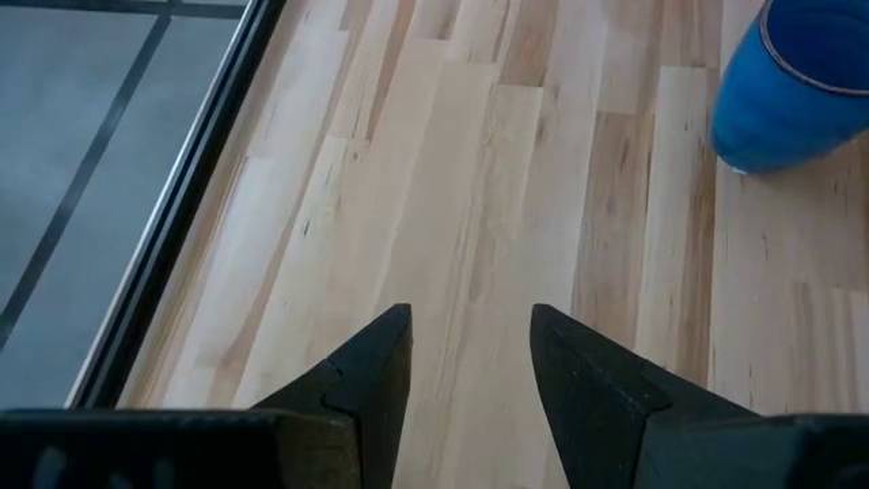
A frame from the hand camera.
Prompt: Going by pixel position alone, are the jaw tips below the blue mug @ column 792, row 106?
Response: yes

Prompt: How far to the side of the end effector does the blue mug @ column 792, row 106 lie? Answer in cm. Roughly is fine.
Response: right 18

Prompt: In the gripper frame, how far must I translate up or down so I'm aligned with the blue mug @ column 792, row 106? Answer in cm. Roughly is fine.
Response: up 5

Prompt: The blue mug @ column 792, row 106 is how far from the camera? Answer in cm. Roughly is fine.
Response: 23

